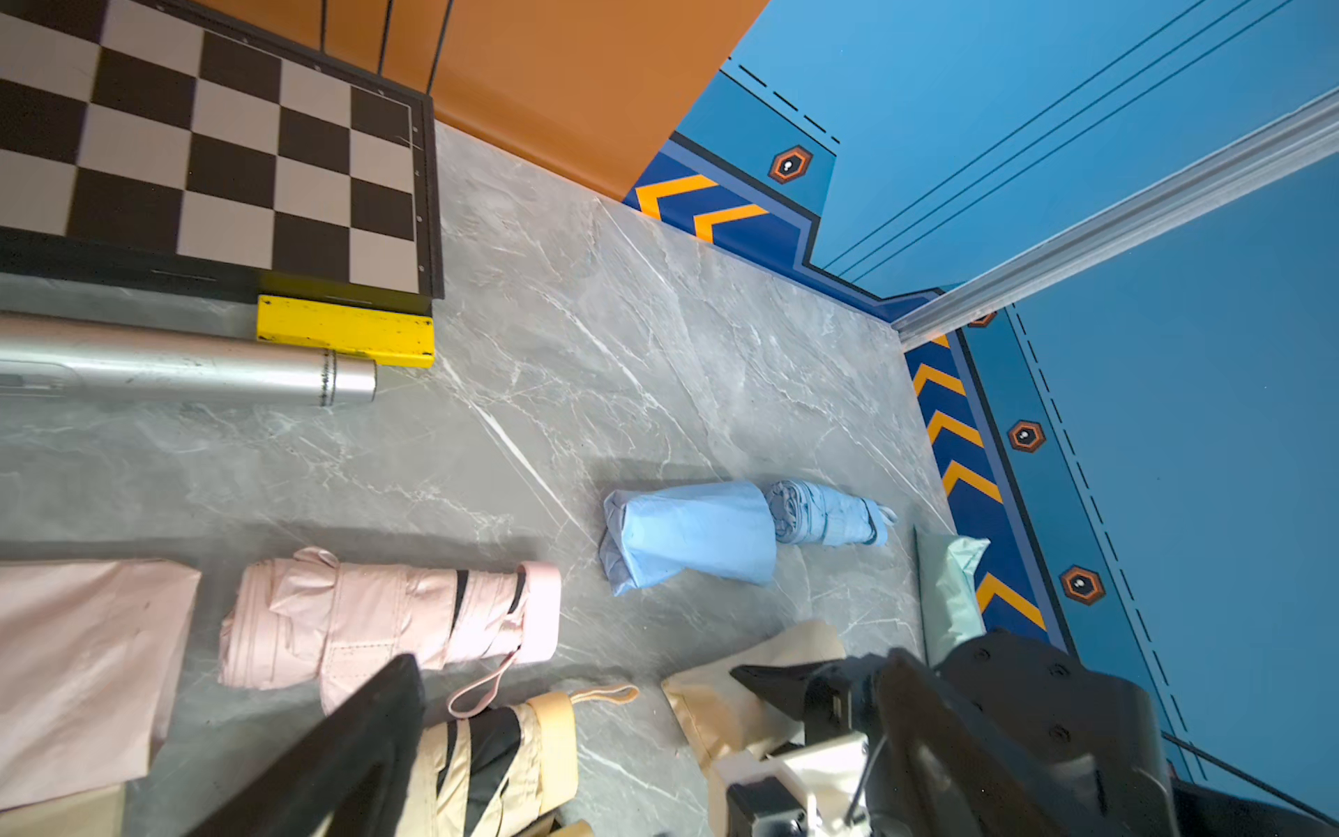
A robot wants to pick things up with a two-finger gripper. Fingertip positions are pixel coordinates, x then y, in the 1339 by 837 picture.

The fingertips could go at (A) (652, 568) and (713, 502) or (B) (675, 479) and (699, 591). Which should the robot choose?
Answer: B

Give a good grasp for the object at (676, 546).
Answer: [[675, 477], [695, 591]]

